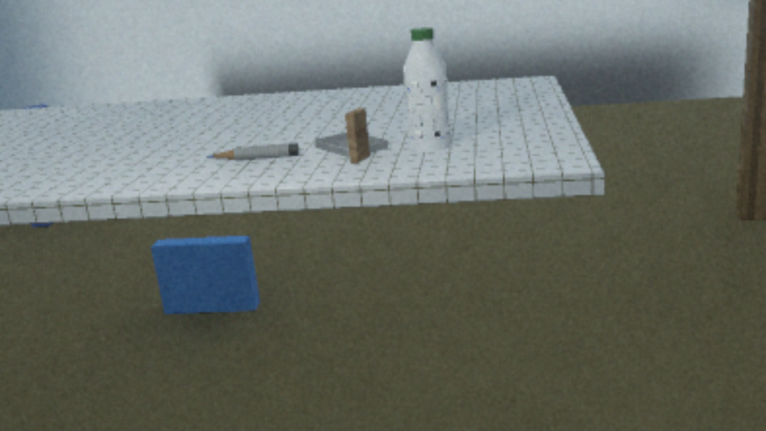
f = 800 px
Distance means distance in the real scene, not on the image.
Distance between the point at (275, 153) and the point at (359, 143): 5.2 in
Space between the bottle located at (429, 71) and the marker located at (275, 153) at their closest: 6.0 in
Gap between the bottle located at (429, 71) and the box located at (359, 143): 2.3 in
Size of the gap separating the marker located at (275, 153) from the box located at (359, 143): 3.6 in
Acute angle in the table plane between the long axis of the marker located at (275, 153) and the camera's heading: 88°
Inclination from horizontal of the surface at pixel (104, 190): 2°
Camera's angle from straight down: 71°
